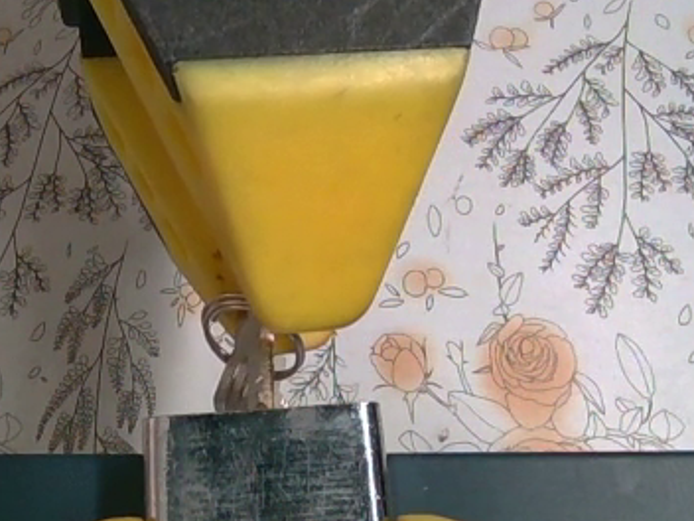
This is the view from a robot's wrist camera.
Depth reading at the surface at x=302, y=516?
87 mm

Which of the surface at x=590, y=194 and the surface at x=186, y=139 is the camera farther from?
The surface at x=590, y=194

Which is farther away in this picture, the surface at x=40, y=97 or the surface at x=280, y=431?
The surface at x=40, y=97

Report the depth value at the surface at x=186, y=446.
89 mm

